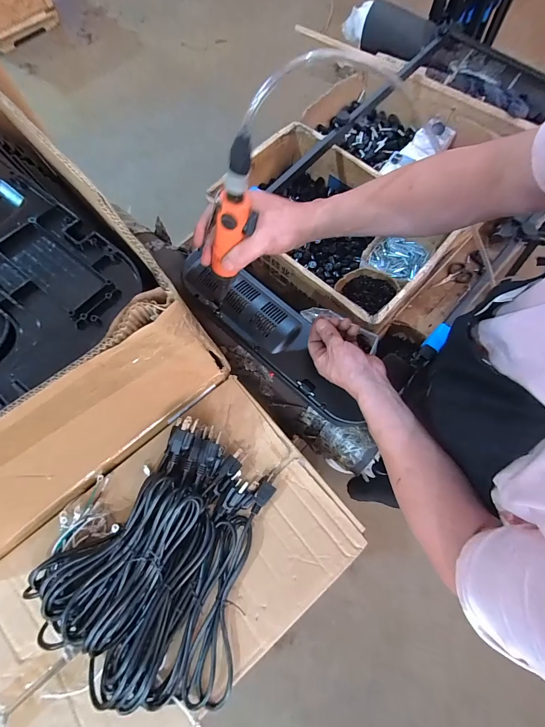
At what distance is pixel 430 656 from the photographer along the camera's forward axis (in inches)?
46.83

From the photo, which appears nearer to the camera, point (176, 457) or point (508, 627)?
point (508, 627)

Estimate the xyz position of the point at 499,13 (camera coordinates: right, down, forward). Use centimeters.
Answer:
(73.8, -113.8, 104.3)

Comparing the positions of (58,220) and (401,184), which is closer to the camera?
(58,220)

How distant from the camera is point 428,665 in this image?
1.178 meters

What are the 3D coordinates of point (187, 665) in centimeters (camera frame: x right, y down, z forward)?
(-11.8, 41.9, 44.6)

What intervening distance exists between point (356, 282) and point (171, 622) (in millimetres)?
780

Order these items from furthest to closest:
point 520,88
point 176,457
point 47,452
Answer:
point 520,88
point 176,457
point 47,452

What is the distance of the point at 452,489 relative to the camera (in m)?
0.393

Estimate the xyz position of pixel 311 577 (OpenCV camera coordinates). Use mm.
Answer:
(58, 319, 477)

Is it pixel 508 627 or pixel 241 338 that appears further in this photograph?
pixel 241 338

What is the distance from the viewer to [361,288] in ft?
2.717

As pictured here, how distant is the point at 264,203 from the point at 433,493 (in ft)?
1.369

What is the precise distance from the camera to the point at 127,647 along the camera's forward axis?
435 mm

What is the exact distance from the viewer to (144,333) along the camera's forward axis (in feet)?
0.987

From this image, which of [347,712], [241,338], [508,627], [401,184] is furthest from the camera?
[347,712]

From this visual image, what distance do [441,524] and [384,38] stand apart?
135.3cm

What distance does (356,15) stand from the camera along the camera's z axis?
1.007 m

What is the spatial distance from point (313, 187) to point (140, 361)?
32.14 inches

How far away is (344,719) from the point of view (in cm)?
109.6

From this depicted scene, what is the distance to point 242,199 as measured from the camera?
1.215 feet

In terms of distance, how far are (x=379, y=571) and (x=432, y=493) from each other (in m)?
1.198

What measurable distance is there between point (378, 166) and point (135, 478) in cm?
104.5
